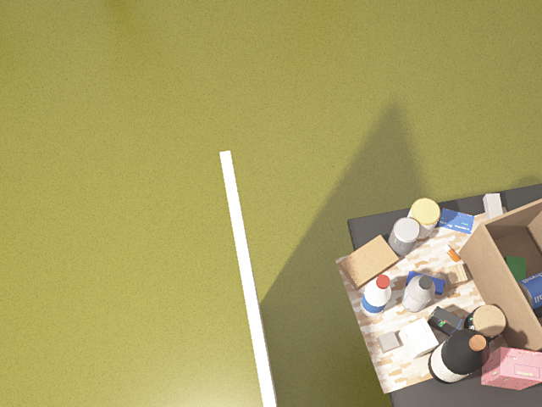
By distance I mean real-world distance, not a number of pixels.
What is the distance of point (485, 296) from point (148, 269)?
4.692 ft

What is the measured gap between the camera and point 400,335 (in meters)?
1.637

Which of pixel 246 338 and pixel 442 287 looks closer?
pixel 442 287

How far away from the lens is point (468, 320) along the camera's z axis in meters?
1.617

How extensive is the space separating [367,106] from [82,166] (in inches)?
49.55

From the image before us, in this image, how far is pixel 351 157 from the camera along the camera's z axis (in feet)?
9.266

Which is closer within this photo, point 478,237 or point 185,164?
point 478,237

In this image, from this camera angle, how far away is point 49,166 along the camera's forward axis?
2.851m

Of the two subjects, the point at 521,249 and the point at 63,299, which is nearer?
the point at 521,249

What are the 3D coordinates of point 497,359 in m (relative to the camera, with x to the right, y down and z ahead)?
(0.512, 0.351, 1.506)

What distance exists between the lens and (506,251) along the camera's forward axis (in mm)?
1737

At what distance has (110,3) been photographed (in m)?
3.166

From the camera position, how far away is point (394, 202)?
2.741m

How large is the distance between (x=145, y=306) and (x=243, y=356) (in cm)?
43.4

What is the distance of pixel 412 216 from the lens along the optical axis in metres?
1.676

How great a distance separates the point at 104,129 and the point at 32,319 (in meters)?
0.859

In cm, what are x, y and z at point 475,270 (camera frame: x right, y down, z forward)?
(51.2, 16.7, 167.0)
